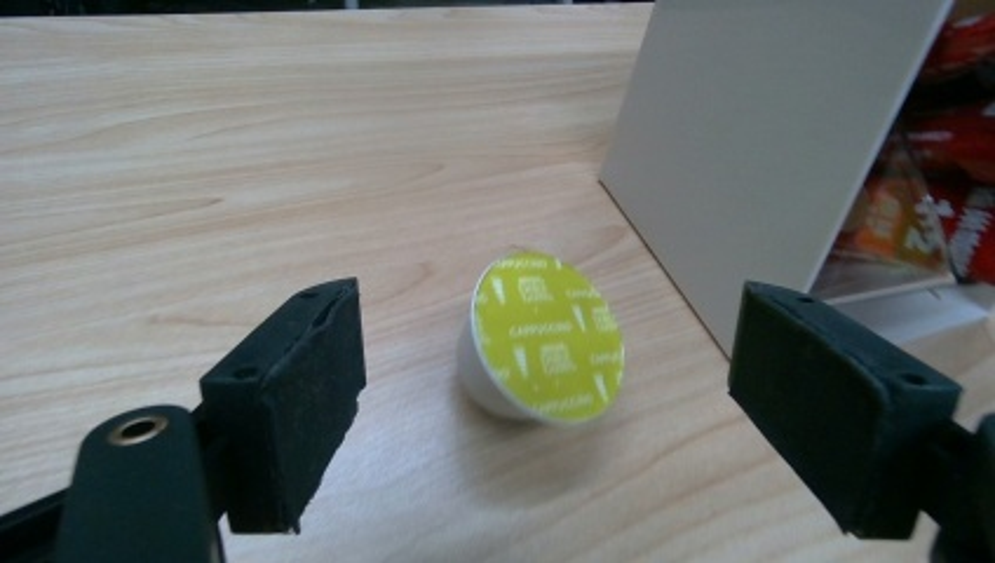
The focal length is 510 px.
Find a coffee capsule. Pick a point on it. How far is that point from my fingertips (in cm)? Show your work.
Where the fingertips would meet: at (541, 315), depth ≈ 11.4 cm
Coffee capsule: at (540, 338), depth ≈ 15.0 cm
Ahead = object depth − fingertip depth = 15.0 − 11.4 = 3.6 cm
Right of the fingertips ≈ 0.3 cm
Down from the fingertips ≈ 0.9 cm
Distance = √(ahead² + right² + down²) = √(3.6² + 0.3² + 0.9²) = 3.7 cm
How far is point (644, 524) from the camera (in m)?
0.15
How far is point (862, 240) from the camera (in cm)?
14.3
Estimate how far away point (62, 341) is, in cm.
16.3
